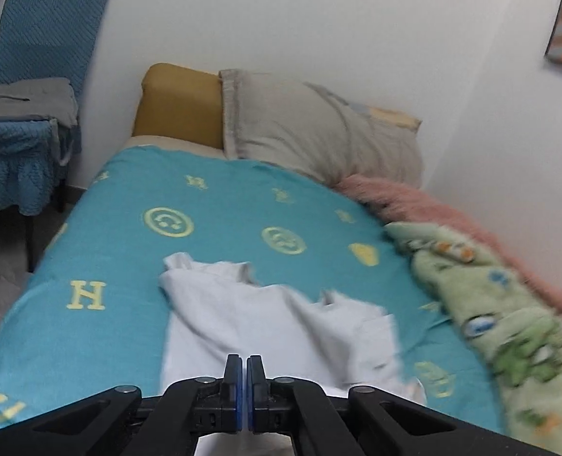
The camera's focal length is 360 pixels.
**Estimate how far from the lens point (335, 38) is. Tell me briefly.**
107.0 centimeters or so.

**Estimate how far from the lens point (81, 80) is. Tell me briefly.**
94.9 centimeters or so.

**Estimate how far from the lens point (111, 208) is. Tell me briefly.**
53.5 centimeters or so.

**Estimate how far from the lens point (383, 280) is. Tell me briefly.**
68.4 centimeters or so.

